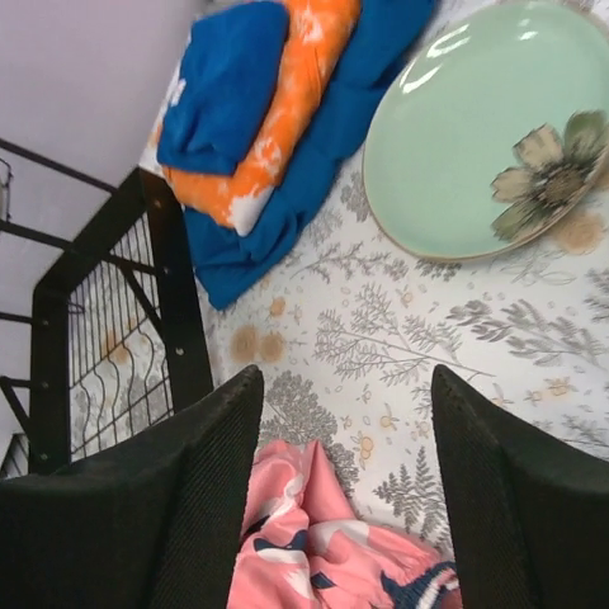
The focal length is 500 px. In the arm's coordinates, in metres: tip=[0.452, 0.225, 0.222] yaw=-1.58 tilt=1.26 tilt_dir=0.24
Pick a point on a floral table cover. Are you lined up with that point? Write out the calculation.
Floral table cover: pixel (348, 326)
Where the gripper would land if it went straight down: (554, 421)
Gap right in the image ≈ -0.159 m
Gap up in the image ≈ 0.087 m
Image right, in the arm's axes = (cos(yaw), sin(yaw)) = (cos(-1.58), sin(-1.58)) = (-0.009, -1.000)
Image up, in the arm's axes = (-sin(yaw), cos(yaw)) = (1.000, -0.009)
Move = gap right · image right + gap up · image up = -0.159 · (-0.009, -1.000) + 0.087 · (1.000, -0.009) = (0.088, 0.158) m
New position = tip + move = (0.452, 0.225) + (0.088, 0.158) = (0.540, 0.383) m
Length of the move = √(0.088² + 0.158²) = 0.181 m
Lined up (within 0.02 m)? 0.181 ≥ 0.02, so no
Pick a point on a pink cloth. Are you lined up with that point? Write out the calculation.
Pink cloth: pixel (308, 555)
Where the gripper would land if it went straight down: (554, 421)
Gap right in the image ≈ -0.165 m
Gap up in the image ≈ -0.087 m
Image right, in the arm's axes = (cos(yaw), sin(yaw)) = (cos(-1.58), sin(-1.58)) = (-0.009, -1.000)
Image up, in the arm's axes = (-sin(yaw), cos(yaw)) = (1.000, -0.009)
Move = gap right · image right + gap up · image up = -0.165 · (-0.009, -1.000) + (-0.087) · (1.000, -0.009) = (-0.086, 0.166) m
New position = tip + move = (0.452, 0.225) + (-0.086, 0.166) = (0.366, 0.391) m
Length of the move = √((-0.086)² + 0.166²) = 0.187 m
Lined up (within 0.02 m)? 0.187 ≥ 0.02, so no
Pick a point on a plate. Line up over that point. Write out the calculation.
Plate: pixel (492, 133)
Where the gripper would land if it went straight down: (554, 421)
Gap right in the image ≈ -0.015 m
Gap up in the image ≈ 0.206 m
Image right, in the arm's axes = (cos(yaw), sin(yaw)) = (cos(-1.58), sin(-1.58)) = (-0.009, -1.000)
Image up, in the arm's axes = (-sin(yaw), cos(yaw)) = (1.000, -0.009)
Move = gap right · image right + gap up · image up = -0.015 · (-0.009, -1.000) + 0.206 · (1.000, -0.009) = (0.206, 0.013) m
New position = tip + move = (0.452, 0.225) + (0.206, 0.013) = (0.658, 0.238) m
Length of the move = √(0.206² + 0.013²) = 0.206 m
Lined up to begin with (within 0.02 m)? 0.206 ≥ 0.02, so no
